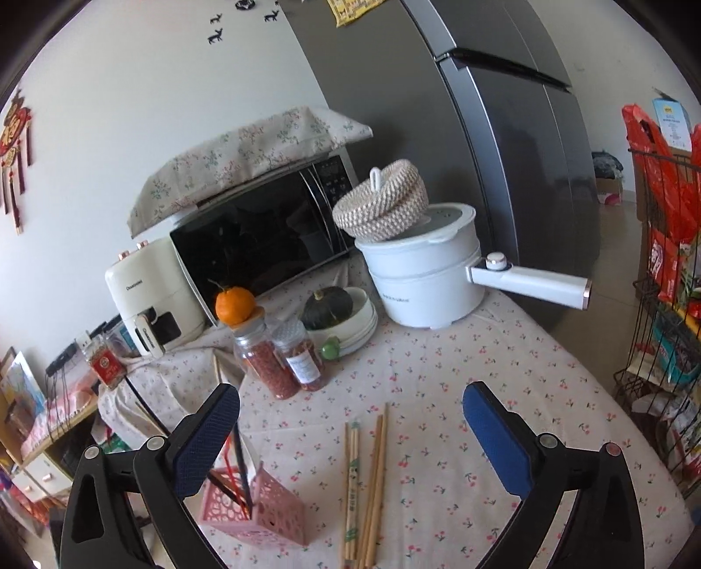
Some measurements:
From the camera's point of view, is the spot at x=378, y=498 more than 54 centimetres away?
No.
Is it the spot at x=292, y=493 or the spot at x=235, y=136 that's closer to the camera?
The spot at x=292, y=493.
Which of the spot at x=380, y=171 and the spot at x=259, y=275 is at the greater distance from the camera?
The spot at x=259, y=275.
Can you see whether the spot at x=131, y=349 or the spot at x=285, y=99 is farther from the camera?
The spot at x=285, y=99.
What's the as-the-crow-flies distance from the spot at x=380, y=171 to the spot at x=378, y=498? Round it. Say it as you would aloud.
Forty-eight centimetres.
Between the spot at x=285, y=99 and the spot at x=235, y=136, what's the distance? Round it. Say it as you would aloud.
Forty-six centimetres.
